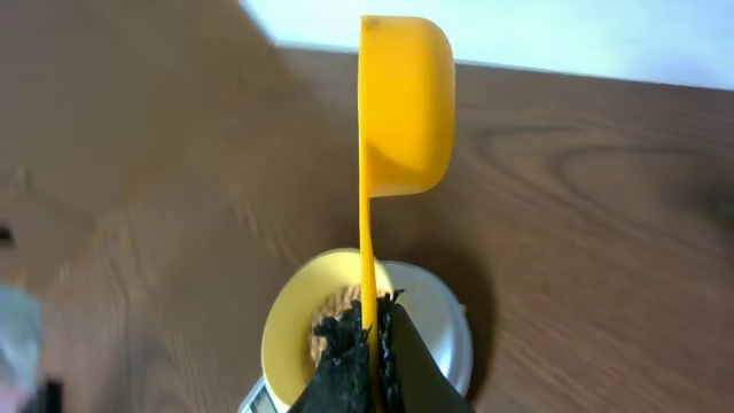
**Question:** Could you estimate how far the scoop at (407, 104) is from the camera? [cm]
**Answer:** Around 11.1 cm

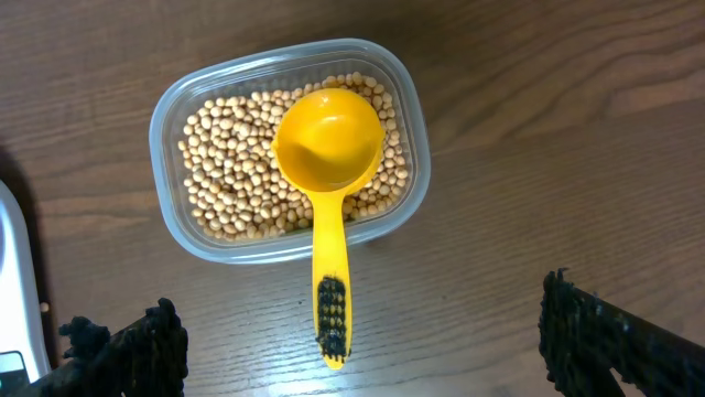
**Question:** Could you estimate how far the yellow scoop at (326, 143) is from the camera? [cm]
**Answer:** Around 22.3 cm

